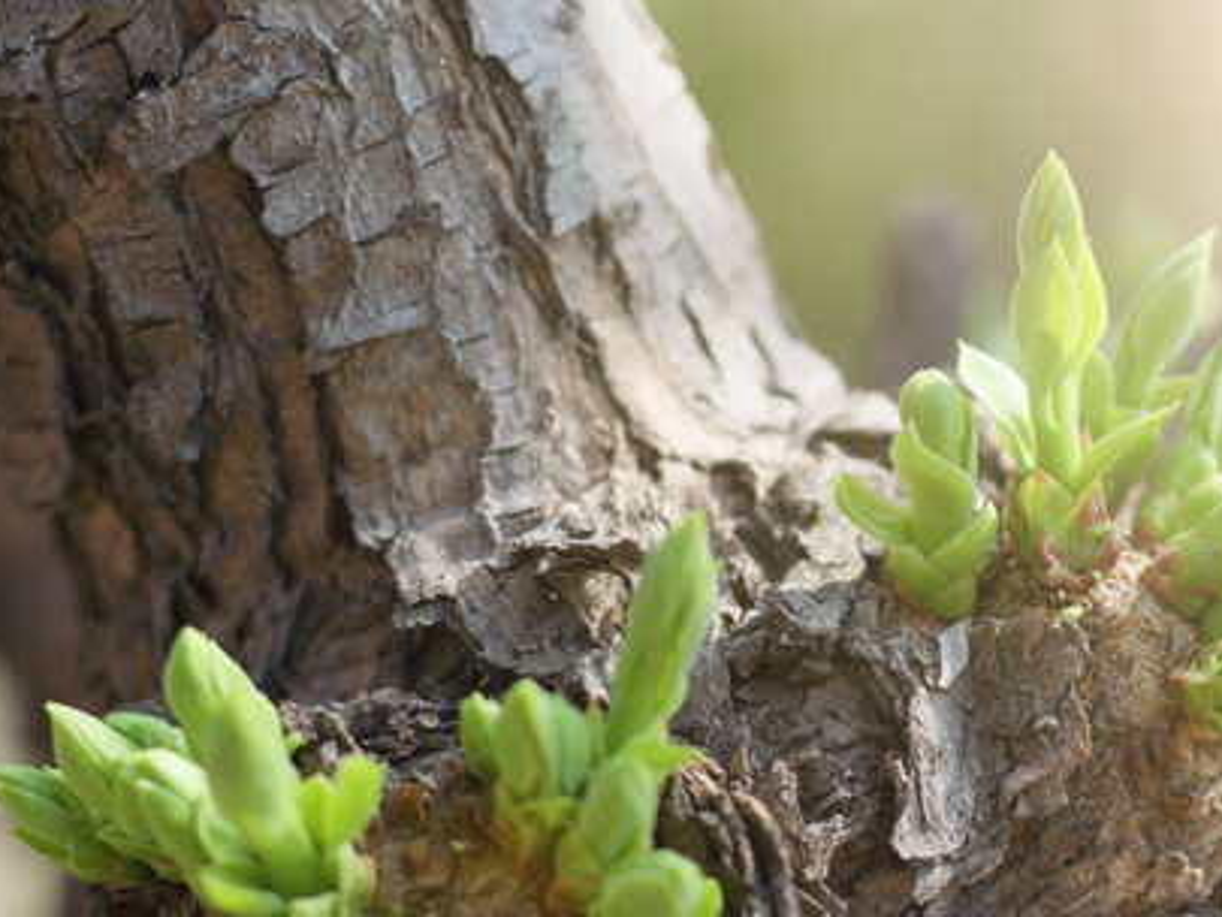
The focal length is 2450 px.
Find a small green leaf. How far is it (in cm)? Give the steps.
Location: (662, 634)
Edge pixels: (614, 752), (698, 514)
Apparent size = √((698 - 614)² + (752 - 514)²) = 252 px
Physical size ≈ 1.9 cm
Depth = focal length · physical size / apparent size = 2450 · 1.9 / 252 = 18.5 cm
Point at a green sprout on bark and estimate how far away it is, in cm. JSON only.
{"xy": [1163, 478], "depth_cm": 21.9}
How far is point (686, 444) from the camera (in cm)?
22.8
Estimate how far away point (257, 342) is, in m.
0.220
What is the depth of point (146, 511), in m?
0.237
